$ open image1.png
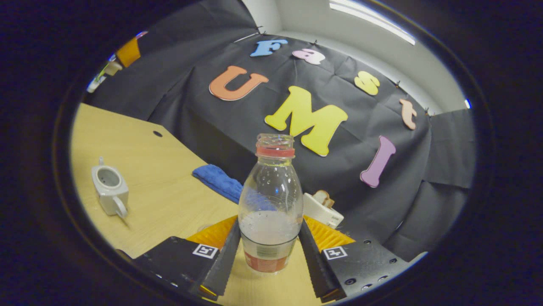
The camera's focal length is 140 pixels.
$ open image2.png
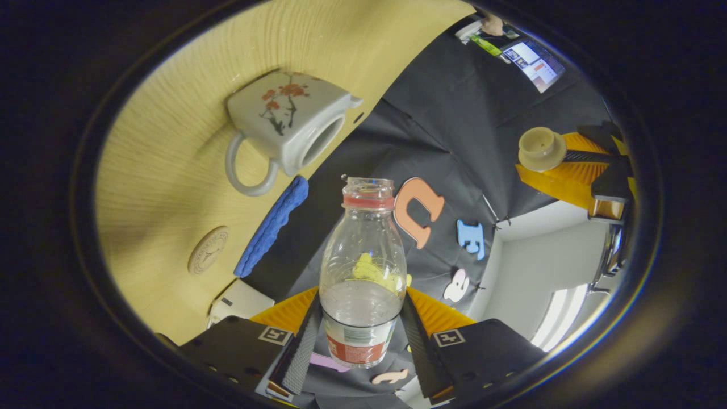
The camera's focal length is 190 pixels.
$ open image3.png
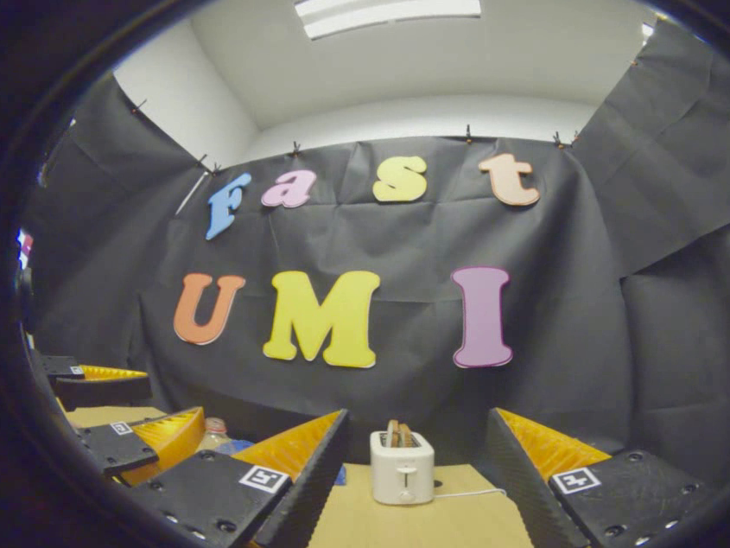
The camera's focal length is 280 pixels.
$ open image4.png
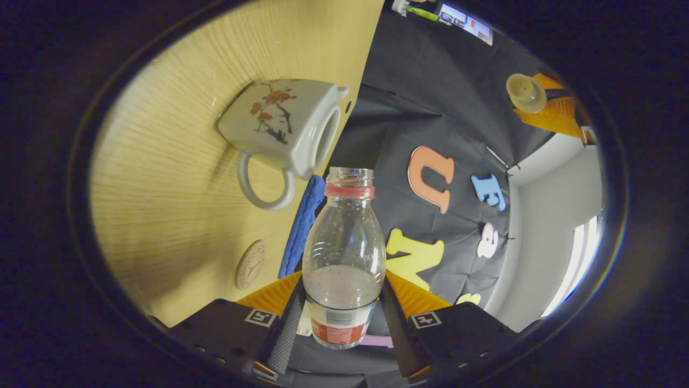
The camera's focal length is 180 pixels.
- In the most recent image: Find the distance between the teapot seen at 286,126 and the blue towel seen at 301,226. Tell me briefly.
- Around 0.385 metres.
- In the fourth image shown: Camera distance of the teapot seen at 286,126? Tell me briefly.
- Estimated at 0.070 metres.
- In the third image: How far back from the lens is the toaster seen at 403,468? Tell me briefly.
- The toaster seen at 403,468 sits about 0.398 metres away.
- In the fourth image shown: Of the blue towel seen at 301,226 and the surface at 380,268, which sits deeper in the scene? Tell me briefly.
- The blue towel seen at 301,226, I'd say.
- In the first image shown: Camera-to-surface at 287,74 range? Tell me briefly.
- Somewhere near 0.732 metres.
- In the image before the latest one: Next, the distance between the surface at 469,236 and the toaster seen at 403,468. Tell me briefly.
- Straight line: 0.748 metres.
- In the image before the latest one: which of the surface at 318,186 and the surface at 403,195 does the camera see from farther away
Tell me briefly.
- That's the surface at 318,186.
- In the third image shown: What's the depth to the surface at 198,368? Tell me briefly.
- 0.827 metres.
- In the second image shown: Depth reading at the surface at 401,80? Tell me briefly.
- Maybe 0.638 metres.
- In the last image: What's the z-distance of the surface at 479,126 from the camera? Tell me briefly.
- 0.752 metres from the camera.
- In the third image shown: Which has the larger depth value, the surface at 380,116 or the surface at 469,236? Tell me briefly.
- the surface at 380,116
